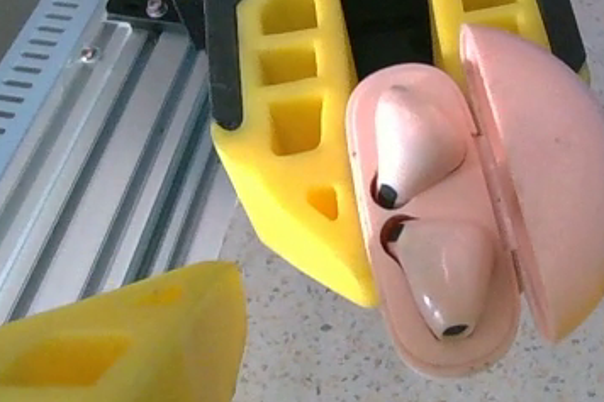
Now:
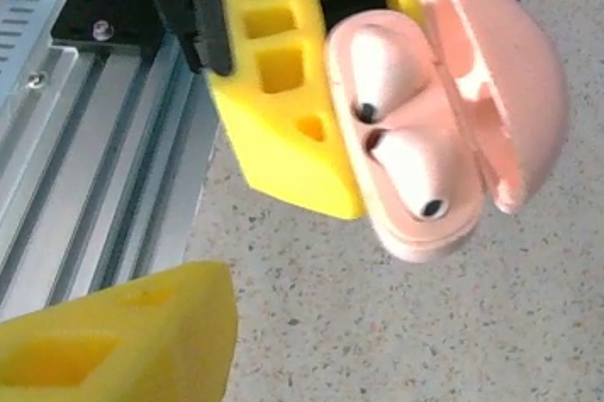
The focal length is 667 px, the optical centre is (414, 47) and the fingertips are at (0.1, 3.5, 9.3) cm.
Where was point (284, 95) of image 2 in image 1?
[296, 159]
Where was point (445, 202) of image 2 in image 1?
[470, 325]
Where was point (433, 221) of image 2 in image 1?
[456, 341]
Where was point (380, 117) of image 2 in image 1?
[403, 202]
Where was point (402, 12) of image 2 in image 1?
[441, 66]
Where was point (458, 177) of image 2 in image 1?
[490, 287]
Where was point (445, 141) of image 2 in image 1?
[477, 243]
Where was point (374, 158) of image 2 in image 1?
[391, 253]
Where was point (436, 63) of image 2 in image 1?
[475, 135]
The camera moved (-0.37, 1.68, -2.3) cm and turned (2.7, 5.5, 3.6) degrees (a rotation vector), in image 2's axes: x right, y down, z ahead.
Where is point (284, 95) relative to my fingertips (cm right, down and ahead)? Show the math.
Match in image 1: (296, 159)
Lens distortion: small
Corrected for the turn = (296, 159) rotated by (-2.7, -5.5, -3.6) degrees = (236, 204)
Shift in y = 204 - 95 = 109 px
Pixels from centre = 204 - 47 = 157 px
Depth = (focal length * move down - pixels from centre * move ahead) / shift = (667 * 1.68 - 157 * (-2.3)) / 109 = (1120.56 - (-361.1)) / 109 = 1481.66 / 109 = 13.6 cm
Right of the camera = (x - centre x) * depth / focal length = (284 - 414) * 13.6 / 667 = -2.7 cm
Down from the camera = (y - centre y) * depth / focal length = (95 - 47) * 13.6 / 667 = 1.0 cm
Offset = (right, down, depth) - fingertips = (-2.7, 1.0, 13.6) - (0.1, 3.5, 9.3) = (-2.8, -2.5, 4.3) cm
If I closed now, would that point be between the fingertips? no
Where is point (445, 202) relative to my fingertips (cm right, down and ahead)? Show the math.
Match in image 1: (470, 325)
Lens distortion: small
Corrected for the turn = (470, 325) rotated by (-2.7, -5.5, -3.6) degrees = (425, 359)
Shift in y = 359 - 202 = 157 px
Pixels from centre = 359 - 47 = 312 px
Depth = (focal length * move down - pixels from centre * move ahead) / shift = (667 * 1.68 - 312 * (-2.3)) / 157 = (1120.56 - (-717.6)) / 157 = 1838.16 / 157 = 11.7 cm
Right of the camera = (x - centre x) * depth / focal length = (445 - 414) * 11.7 / 667 = 0.5 cm
Down from the camera = (y - centre y) * depth / focal length = (202 - 47) * 11.7 / 667 = 2.7 cm
Offset = (right, down, depth) - fingertips = (0.5, 2.7, 11.7) - (0.1, 3.5, 9.3) = (0.4, -0.8, 2.4) cm
If I closed now, would that point be between the fingertips? no
